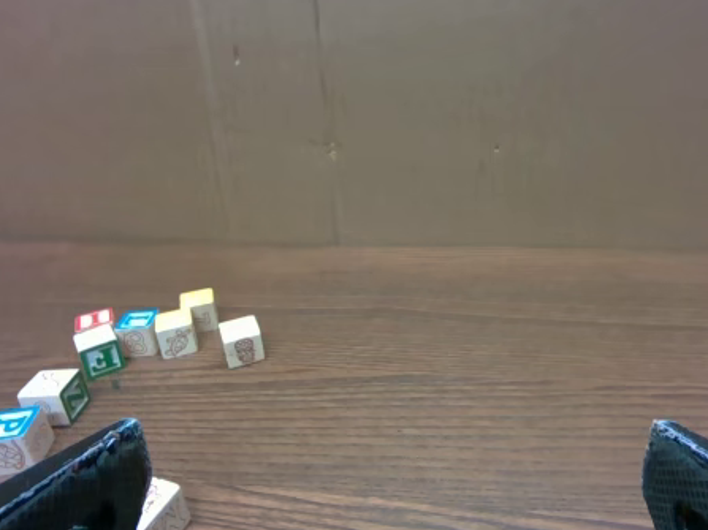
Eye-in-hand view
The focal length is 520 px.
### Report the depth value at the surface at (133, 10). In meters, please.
0.595

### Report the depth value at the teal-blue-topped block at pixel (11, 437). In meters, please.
0.346

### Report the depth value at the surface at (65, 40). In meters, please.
0.631

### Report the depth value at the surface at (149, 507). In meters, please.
0.284

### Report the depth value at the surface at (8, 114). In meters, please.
0.696

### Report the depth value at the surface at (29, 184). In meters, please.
0.737

